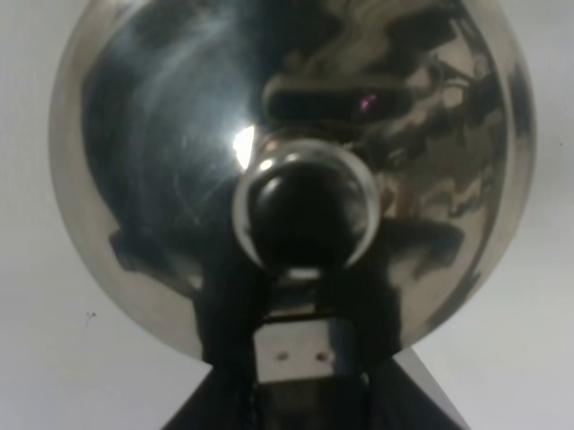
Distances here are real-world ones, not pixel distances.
(1) How much distance lies between point column 534, row 415 and point column 526, row 387, point to point?
Solution: Around 1.9 cm
(2) Is point column 531, row 366 less than 10 cm from the camera? Yes or no?
Solution: No
(3) Need the farther of point column 1, row 21 and point column 534, row 415 from the camera.
Solution: Point column 534, row 415
(4) How long would a straight line from point column 1, row 21 to point column 522, row 358 be?
Solution: Around 28.4 cm
(5) Camera distance of point column 372, row 366?
Solution: Around 10.1 cm
(6) Please report the distance between the lens and point column 526, row 387.
Solution: Around 27.4 cm
(7) Say which is nearer to the lens: point column 428, row 356 or point column 522, row 358.
Solution: Point column 522, row 358
(8) Distance between point column 372, row 366 and point column 531, row 366 please
Solution: Around 19.7 cm
